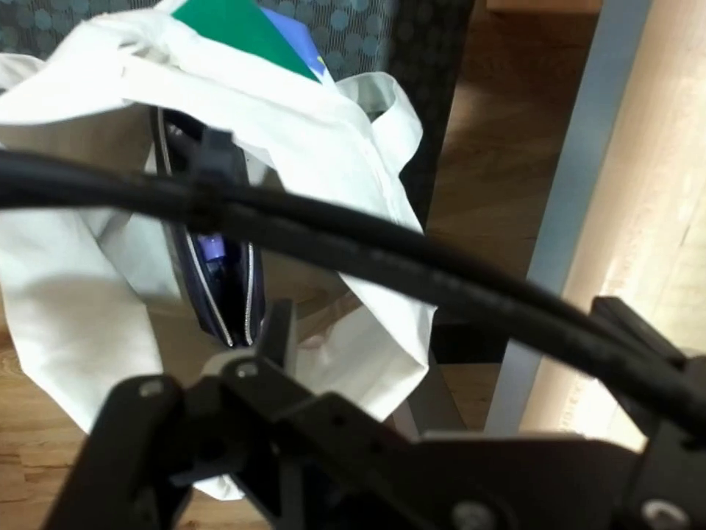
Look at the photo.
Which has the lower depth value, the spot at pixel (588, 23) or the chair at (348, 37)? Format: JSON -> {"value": "chair at (348, 37)"}
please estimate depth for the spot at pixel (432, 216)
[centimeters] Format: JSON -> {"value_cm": 102.9}
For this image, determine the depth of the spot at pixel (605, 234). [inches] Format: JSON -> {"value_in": 8.3}
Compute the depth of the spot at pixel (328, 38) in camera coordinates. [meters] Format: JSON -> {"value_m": 0.428}
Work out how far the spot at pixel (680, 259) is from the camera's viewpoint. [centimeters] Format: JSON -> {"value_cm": 21.0}
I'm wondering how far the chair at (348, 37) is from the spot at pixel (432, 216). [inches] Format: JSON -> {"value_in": 24.6}
